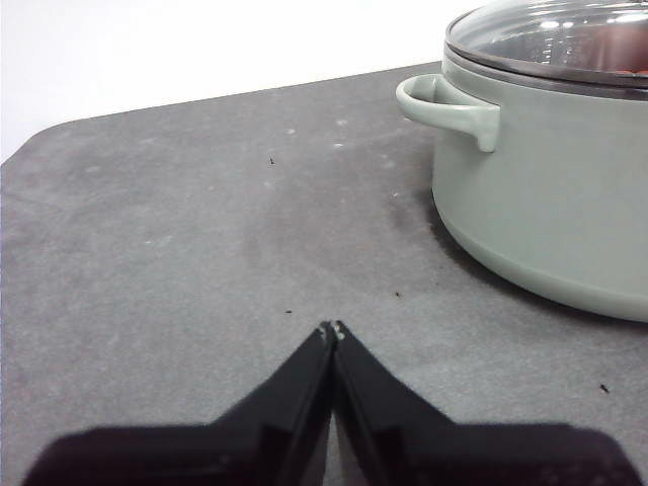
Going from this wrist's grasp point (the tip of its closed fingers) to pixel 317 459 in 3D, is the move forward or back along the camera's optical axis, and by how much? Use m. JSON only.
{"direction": "back", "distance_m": 0.028}

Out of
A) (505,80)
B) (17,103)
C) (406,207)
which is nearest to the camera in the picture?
(505,80)

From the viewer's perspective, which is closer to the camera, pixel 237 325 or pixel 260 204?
pixel 237 325

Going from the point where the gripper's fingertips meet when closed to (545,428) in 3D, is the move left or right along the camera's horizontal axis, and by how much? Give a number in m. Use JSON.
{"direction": "right", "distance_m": 0.026}

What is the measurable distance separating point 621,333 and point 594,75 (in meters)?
0.145

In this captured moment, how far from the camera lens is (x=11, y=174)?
1.821 ft

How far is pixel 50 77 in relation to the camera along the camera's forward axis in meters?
0.671

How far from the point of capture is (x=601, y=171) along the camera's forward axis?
0.678 ft

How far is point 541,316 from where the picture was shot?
0.901ft

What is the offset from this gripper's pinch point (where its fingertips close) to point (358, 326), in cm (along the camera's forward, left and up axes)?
(15.4, -1.7, -2.5)

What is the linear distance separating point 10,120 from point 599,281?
2.599 ft

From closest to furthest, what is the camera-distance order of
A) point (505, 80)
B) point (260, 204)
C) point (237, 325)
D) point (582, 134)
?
point (582, 134), point (505, 80), point (237, 325), point (260, 204)

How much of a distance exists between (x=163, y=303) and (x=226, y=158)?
9.57 inches

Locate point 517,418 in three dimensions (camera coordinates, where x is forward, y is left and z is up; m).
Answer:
(0.224, -0.090, -0.085)

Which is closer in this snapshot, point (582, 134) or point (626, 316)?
point (582, 134)

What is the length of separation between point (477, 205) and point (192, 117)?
0.503m

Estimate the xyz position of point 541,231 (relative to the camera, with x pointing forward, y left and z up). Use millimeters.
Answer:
(241, -109, 6)

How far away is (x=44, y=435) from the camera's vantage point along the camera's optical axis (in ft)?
0.808

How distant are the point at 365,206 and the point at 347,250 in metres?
0.066

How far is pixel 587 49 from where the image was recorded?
0.349 metres

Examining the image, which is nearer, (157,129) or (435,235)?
(435,235)

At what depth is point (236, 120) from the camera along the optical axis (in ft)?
2.061

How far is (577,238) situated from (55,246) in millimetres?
403

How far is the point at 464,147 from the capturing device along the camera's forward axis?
264mm

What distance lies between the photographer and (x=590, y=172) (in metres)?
0.210

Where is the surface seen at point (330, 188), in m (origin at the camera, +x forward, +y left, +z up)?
(0.438, 0.001, 0.052)

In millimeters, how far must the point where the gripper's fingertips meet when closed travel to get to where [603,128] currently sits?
154
